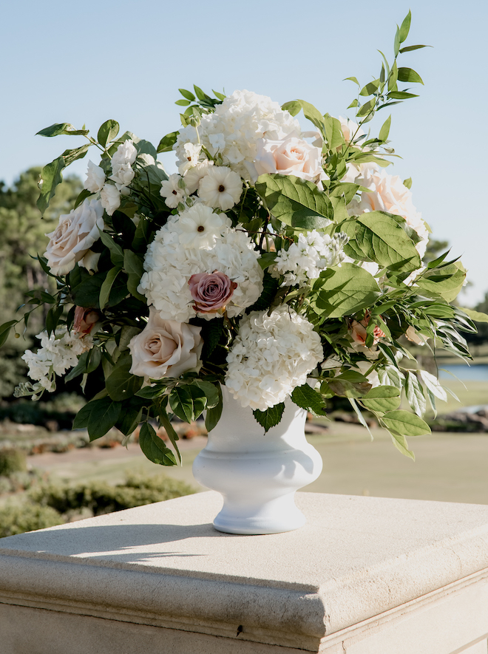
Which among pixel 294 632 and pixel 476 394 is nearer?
pixel 294 632

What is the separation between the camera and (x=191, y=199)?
46.0 inches

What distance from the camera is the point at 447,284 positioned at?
123 centimetres

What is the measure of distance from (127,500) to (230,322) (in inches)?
166

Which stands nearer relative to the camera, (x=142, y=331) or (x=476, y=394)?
(x=142, y=331)

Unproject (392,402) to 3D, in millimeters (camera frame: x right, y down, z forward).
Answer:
(289, 146, 1195)

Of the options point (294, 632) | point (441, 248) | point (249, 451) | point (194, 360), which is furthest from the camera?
point (441, 248)

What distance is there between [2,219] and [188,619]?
21.5 meters

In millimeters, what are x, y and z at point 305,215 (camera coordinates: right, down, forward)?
(109, -197, 1087)

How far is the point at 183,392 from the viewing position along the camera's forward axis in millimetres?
1085

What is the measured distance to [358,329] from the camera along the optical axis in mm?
1203

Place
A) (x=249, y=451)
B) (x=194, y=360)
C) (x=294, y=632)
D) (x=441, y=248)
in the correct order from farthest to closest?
(x=441, y=248) > (x=249, y=451) > (x=194, y=360) > (x=294, y=632)

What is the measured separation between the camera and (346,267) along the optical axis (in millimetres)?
1104

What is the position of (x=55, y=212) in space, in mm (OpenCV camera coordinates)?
(-7316, -4456, 23953)

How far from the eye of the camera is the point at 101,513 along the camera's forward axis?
5105 mm

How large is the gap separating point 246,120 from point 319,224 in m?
0.29

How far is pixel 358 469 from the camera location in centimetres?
1058

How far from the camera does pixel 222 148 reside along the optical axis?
120 cm

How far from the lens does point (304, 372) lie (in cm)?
113

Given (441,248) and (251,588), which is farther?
(441,248)

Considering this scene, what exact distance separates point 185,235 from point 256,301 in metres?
0.19

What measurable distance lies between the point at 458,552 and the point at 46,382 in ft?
2.97

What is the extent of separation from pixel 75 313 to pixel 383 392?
645mm
